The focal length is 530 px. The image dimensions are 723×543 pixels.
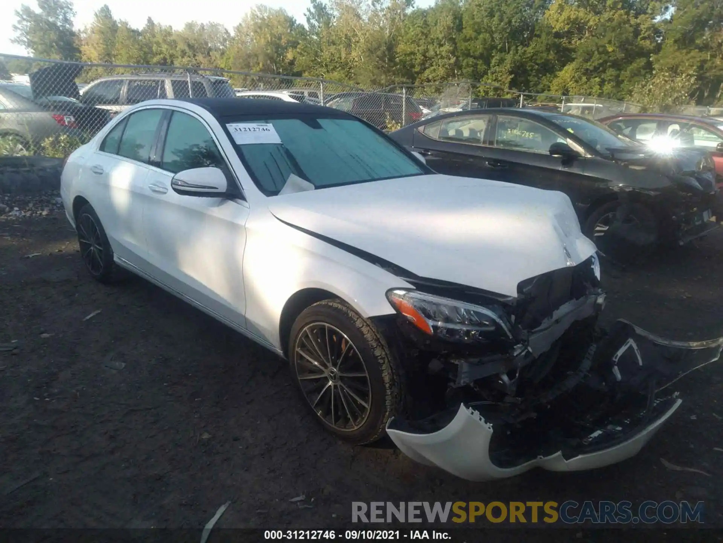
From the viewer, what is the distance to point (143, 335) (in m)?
4.03

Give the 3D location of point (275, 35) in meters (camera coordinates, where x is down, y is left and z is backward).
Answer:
(-21.30, 7.78, -47.66)

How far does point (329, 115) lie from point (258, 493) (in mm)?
2709

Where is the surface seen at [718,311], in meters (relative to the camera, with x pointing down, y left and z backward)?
(0.34, -3.07, -4.53)

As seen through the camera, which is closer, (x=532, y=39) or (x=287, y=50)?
(x=532, y=39)

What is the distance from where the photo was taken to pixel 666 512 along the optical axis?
2.38 meters

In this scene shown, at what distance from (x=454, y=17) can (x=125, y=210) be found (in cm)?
3817

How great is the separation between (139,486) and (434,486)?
141cm

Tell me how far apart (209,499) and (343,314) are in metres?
1.05

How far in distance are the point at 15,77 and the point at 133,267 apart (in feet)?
68.3

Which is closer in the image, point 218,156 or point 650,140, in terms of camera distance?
point 218,156

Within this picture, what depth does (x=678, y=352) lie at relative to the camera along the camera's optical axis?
9.64ft

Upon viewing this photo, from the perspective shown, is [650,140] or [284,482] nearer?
[284,482]

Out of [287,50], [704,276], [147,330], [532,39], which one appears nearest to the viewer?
[147,330]

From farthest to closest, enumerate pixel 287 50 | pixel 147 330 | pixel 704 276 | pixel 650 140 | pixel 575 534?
pixel 287 50
pixel 650 140
pixel 704 276
pixel 147 330
pixel 575 534

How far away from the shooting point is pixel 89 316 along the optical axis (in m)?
4.33

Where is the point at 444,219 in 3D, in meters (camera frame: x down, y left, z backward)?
(-0.27, -0.43, -2.73)

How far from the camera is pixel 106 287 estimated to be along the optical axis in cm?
492

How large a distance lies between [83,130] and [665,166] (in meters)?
9.26

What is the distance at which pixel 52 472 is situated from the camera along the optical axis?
8.54 feet

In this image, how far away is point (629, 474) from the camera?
8.48 ft

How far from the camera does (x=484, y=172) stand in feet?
21.2

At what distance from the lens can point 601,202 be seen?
19.0 ft
